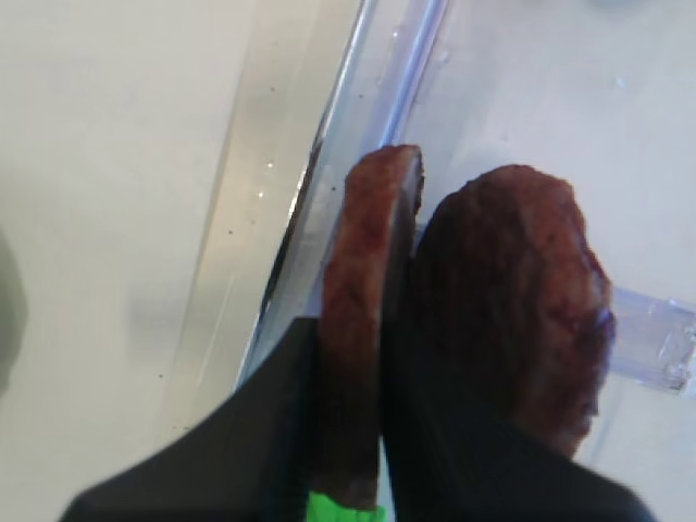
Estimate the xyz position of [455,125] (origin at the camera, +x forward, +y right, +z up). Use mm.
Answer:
(186, 36, 41)

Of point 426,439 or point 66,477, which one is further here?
point 66,477

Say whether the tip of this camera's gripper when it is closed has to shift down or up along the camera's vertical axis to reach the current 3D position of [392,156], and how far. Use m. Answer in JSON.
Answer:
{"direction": "up", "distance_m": 0.045}

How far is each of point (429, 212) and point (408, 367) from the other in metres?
0.104

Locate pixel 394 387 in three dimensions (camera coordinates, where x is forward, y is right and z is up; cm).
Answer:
(9.8, 0.8, -2.6)

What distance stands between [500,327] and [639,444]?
0.163 meters

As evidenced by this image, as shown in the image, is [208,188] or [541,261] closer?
[541,261]

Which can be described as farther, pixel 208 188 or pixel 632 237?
pixel 632 237

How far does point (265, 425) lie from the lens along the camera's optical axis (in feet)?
0.245

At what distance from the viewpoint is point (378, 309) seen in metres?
0.104

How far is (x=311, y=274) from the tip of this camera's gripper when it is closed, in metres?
0.067

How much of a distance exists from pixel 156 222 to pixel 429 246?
0.289ft

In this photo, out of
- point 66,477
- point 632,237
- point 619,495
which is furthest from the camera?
point 632,237

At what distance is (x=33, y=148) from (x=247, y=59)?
0.228ft

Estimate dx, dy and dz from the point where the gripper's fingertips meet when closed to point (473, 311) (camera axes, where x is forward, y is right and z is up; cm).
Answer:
(1.1, 3.1, 0.8)

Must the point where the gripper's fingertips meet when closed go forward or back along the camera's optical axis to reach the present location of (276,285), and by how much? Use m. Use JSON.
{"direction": "forward", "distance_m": 0.062}

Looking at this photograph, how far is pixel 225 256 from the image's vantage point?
178 mm

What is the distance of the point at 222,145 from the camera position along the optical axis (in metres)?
0.170

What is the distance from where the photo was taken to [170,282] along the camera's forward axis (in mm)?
177

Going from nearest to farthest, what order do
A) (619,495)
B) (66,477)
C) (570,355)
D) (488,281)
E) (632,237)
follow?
(619,495)
(570,355)
(488,281)
(66,477)
(632,237)

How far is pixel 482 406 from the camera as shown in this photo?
0.270ft

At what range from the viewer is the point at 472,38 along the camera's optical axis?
18.0 centimetres

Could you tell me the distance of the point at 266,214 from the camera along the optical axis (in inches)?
7.01

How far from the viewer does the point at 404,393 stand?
0.089m

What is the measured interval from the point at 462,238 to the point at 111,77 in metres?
0.114

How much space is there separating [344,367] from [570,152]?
0.136 meters

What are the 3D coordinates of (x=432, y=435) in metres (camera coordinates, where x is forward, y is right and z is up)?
(0.072, 0.011, -0.026)
